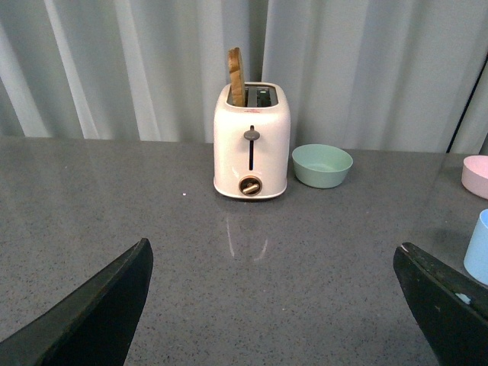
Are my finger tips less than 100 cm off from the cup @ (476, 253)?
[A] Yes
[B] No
A
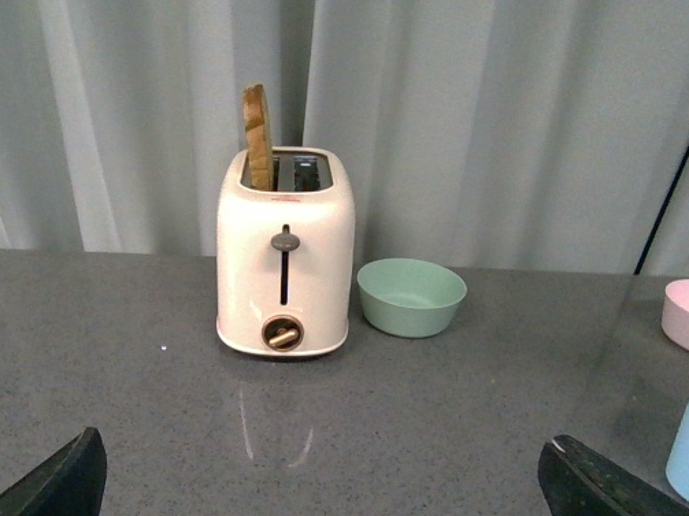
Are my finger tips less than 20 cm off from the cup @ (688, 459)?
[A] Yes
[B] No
B
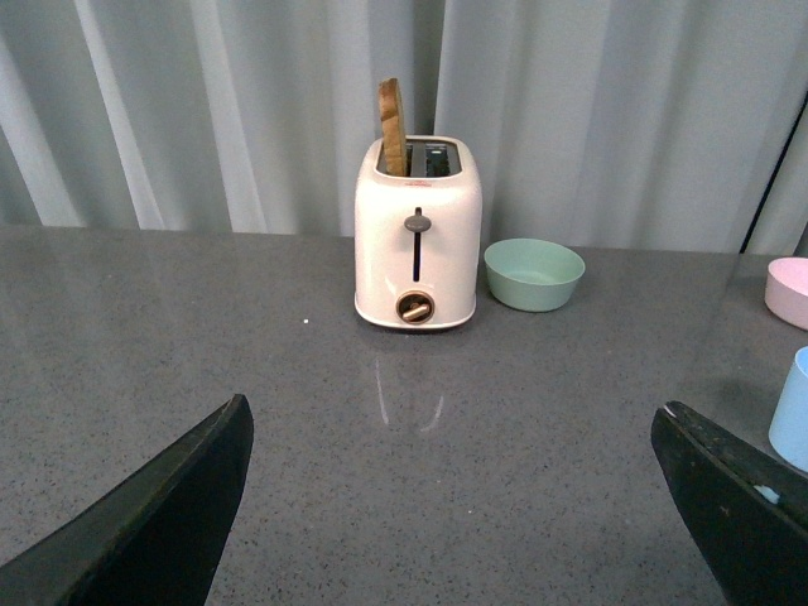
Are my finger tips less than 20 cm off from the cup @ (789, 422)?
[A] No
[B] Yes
A
